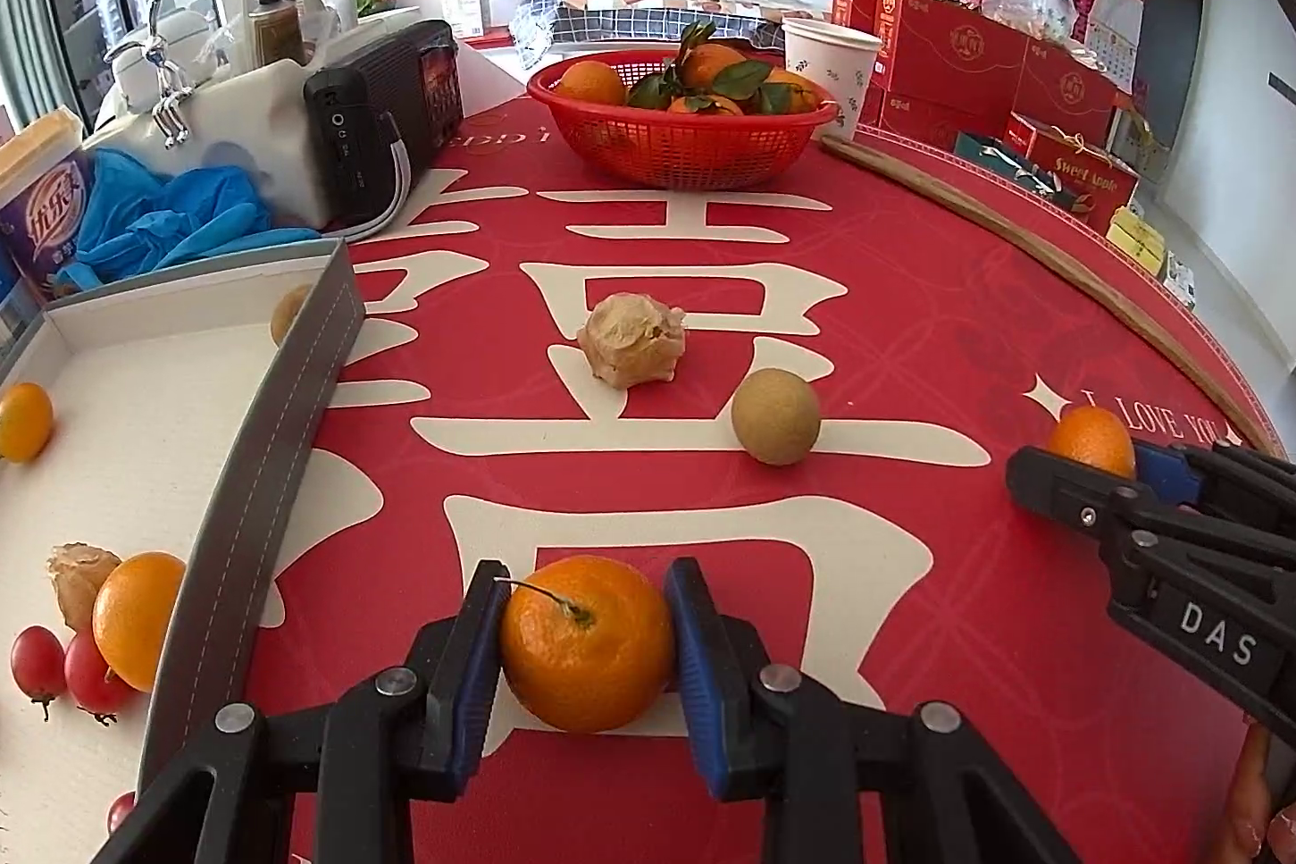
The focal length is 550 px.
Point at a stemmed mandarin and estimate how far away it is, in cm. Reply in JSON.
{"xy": [585, 641], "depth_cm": 9.1}
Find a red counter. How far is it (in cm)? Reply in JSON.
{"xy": [911, 331], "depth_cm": 18.6}
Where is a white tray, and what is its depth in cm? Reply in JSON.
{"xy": [153, 402], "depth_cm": 17.5}
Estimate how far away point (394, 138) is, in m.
0.213
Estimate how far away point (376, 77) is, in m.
0.202
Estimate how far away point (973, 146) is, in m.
0.880
